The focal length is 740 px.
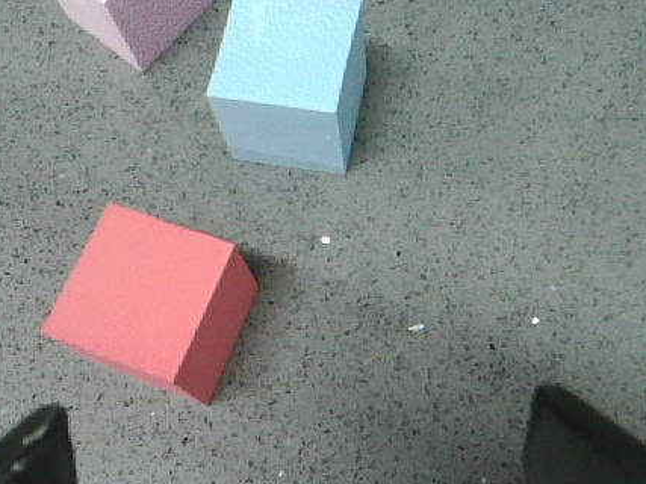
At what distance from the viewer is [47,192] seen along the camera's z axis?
1.270ft

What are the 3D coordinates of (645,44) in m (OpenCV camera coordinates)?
(0.163, -0.100, 0.389)

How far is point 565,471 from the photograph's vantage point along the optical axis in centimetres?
10.2

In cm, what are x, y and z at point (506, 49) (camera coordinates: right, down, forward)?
(9.5, -10.0, 39.5)

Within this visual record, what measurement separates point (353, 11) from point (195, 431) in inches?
7.98

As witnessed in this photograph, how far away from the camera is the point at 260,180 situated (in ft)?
1.243

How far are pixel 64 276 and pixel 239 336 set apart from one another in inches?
3.79

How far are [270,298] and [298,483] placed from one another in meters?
0.086

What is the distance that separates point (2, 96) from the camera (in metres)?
0.411

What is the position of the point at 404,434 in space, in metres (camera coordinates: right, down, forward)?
(0.036, 0.085, 0.330)

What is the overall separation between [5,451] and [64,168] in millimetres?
317

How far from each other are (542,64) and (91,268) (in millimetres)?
247

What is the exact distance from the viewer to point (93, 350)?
0.959ft

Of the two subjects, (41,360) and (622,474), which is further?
(41,360)

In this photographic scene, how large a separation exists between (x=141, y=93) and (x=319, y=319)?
0.162m

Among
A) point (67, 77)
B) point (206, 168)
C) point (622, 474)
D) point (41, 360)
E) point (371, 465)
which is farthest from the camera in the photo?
point (67, 77)

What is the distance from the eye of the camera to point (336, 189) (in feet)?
1.227

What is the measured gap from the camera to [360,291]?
0.354 metres

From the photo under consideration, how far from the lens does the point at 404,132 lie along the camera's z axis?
15.06 inches

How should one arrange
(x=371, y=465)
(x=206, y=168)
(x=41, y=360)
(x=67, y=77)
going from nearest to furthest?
(x=371, y=465) < (x=41, y=360) < (x=206, y=168) < (x=67, y=77)

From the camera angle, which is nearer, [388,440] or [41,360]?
[388,440]

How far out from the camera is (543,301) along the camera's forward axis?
34.6 centimetres
